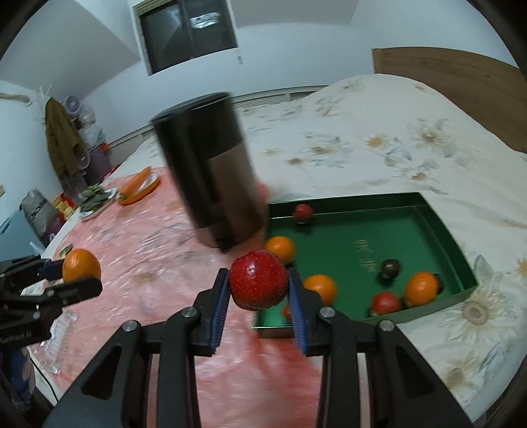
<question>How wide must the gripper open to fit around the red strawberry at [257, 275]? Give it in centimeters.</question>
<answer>3 cm</answer>
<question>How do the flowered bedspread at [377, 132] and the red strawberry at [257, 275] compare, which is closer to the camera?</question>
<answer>The red strawberry</answer>
